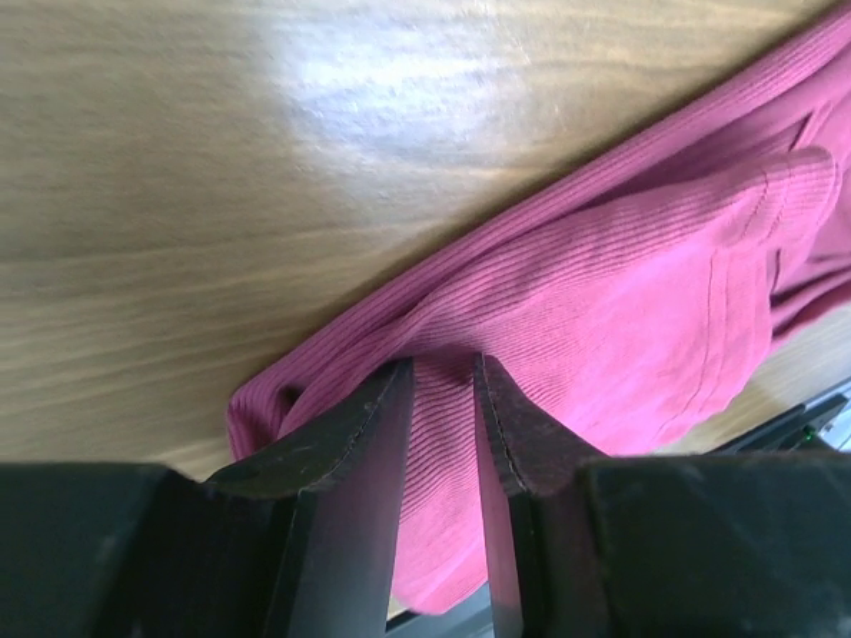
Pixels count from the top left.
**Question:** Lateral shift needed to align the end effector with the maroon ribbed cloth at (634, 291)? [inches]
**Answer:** 2.3 inches to the right

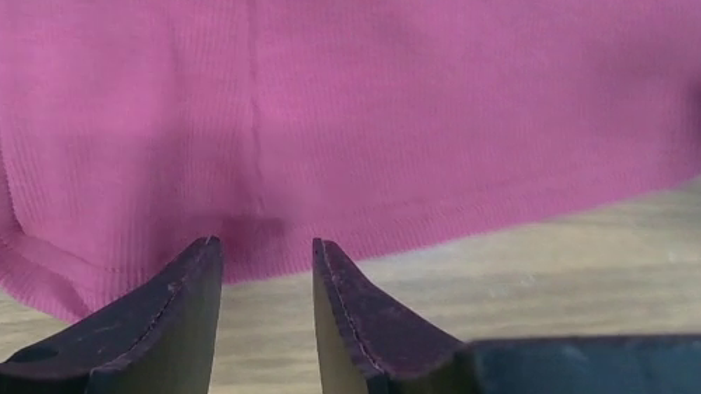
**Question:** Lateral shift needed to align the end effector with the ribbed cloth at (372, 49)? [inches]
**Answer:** 1.2 inches to the right

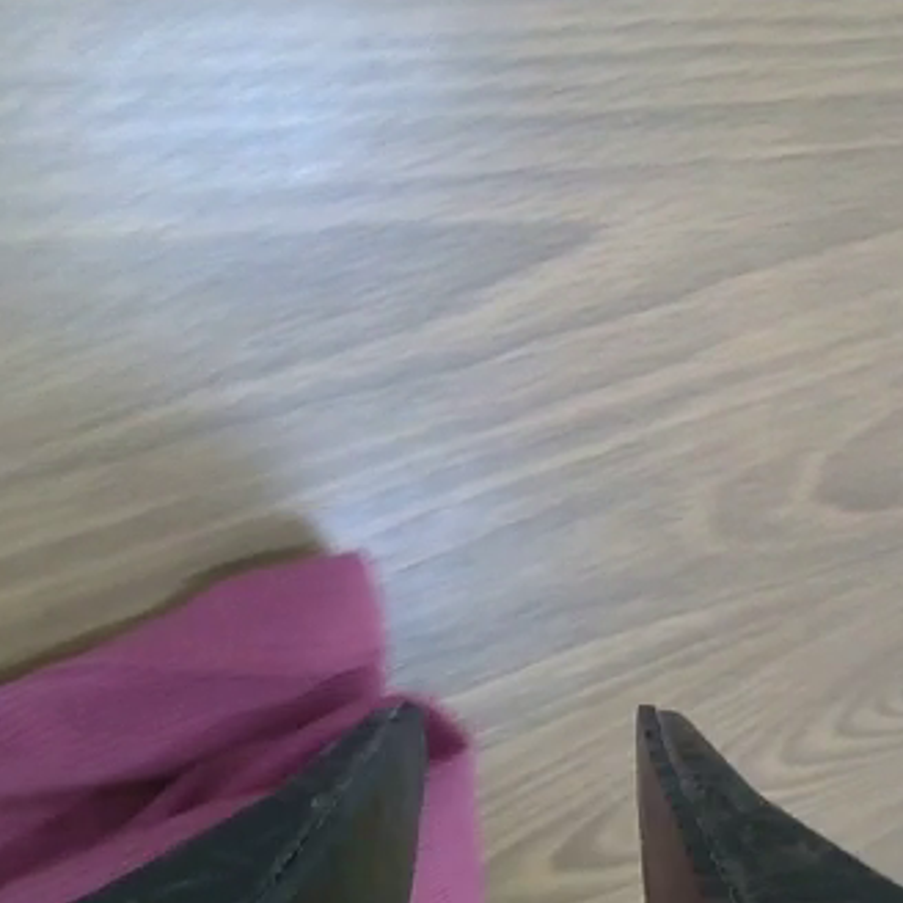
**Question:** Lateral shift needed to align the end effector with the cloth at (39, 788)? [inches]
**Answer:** 2.9 inches to the left

